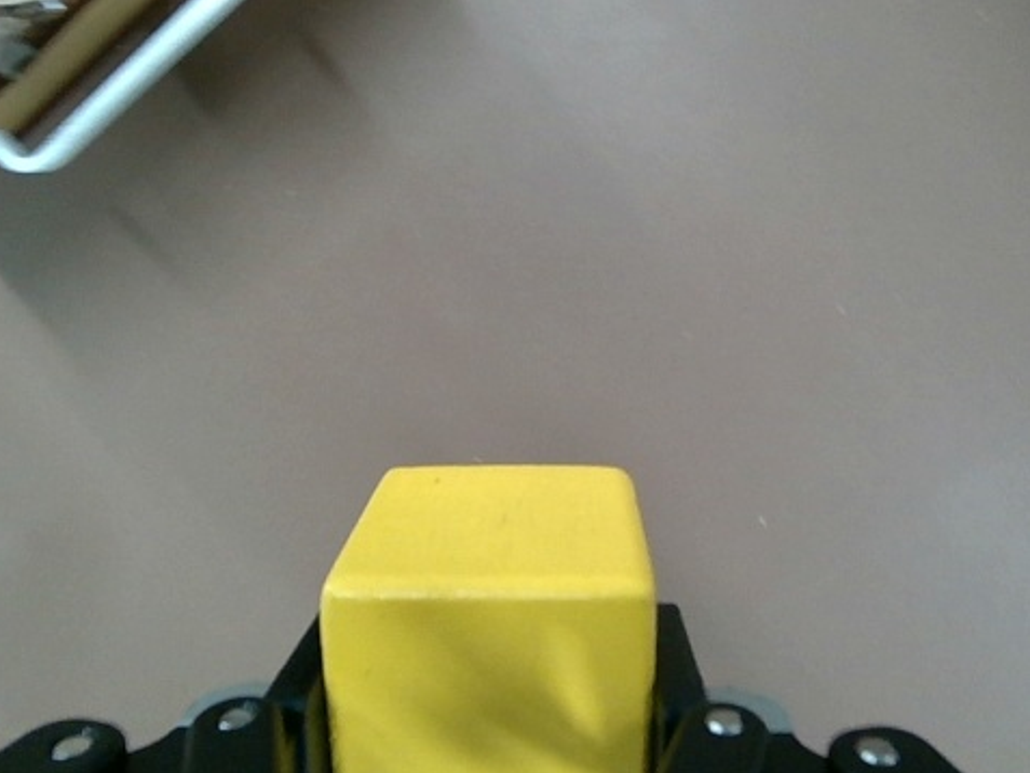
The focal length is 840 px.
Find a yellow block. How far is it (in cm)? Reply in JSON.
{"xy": [486, 594], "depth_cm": 12.0}
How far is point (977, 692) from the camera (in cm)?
54.5
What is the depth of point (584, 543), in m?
0.134
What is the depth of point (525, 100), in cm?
52.0
